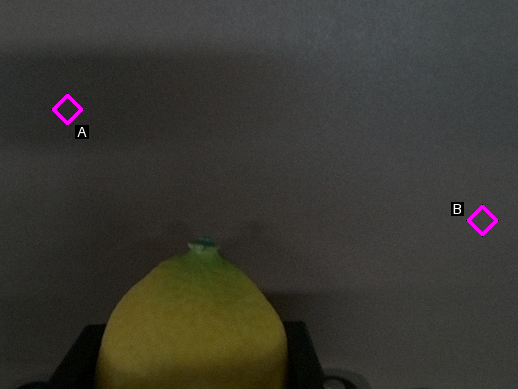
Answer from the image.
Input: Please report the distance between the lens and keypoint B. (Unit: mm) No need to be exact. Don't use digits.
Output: one hundred seventy-one millimetres
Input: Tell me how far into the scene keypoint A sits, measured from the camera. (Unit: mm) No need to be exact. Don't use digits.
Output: one hundred fifty-one millimetres
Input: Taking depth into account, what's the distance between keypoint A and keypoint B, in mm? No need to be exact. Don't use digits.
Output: one hundred fifty-two millimetres
